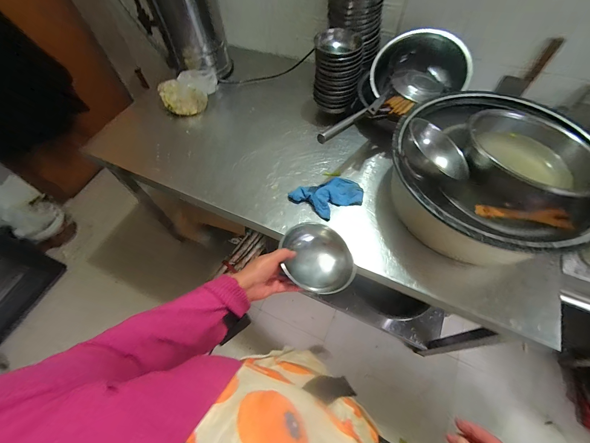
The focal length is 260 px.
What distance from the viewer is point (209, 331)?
40.9 cm

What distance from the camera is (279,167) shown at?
86.4cm

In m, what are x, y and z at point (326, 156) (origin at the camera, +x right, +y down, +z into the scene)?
(0.103, -0.210, 0.857)

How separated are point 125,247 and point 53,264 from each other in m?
0.359

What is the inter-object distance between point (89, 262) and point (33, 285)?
0.868 feet

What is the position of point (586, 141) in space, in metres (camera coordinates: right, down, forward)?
(0.662, -0.180, 0.598)

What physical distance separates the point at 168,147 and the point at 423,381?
57.27 inches

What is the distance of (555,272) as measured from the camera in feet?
2.034

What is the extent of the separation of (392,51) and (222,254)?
111.6cm

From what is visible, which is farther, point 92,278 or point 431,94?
point 92,278

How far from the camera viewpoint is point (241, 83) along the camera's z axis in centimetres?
109.0

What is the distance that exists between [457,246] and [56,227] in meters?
2.029

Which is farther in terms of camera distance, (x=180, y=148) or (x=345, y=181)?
(x=180, y=148)

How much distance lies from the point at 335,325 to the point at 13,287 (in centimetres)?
167.4

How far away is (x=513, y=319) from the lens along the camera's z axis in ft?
2.001

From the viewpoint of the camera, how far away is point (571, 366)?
3.770ft

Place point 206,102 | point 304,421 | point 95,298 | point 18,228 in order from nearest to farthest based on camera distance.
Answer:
point 304,421 → point 206,102 → point 18,228 → point 95,298

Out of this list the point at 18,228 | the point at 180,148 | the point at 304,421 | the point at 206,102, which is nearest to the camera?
the point at 304,421

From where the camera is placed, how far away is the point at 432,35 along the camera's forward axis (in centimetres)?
77.5

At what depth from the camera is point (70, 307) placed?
155.6 cm

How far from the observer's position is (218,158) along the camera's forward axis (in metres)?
0.913

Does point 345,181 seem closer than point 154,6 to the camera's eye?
Yes

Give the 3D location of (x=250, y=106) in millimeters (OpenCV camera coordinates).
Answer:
(-178, -457, 1046)
